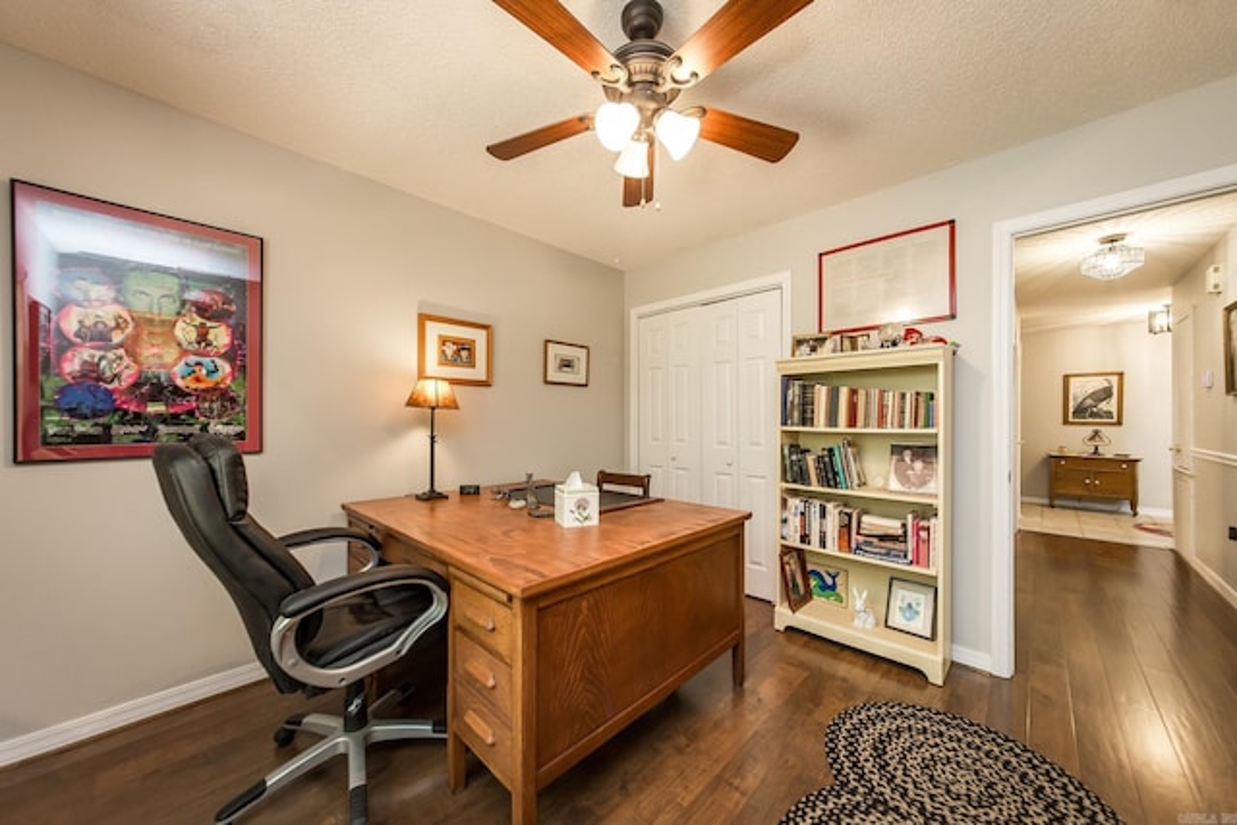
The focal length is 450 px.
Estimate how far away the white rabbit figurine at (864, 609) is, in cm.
235.9
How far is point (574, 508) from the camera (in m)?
1.705
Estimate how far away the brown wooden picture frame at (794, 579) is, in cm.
258.8
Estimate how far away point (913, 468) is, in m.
2.275
